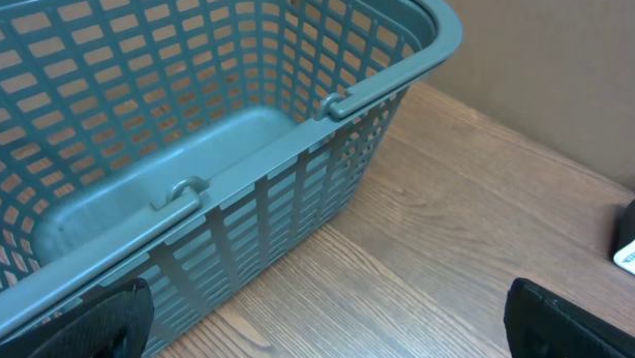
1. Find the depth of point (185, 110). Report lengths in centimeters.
45.7 cm
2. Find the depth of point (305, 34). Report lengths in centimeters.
40.9 cm
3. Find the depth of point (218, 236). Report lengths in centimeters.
23.0 cm
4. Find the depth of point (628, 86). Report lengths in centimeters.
47.2 cm
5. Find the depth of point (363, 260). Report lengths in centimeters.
43.9 cm
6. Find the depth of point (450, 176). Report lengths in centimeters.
53.3 cm
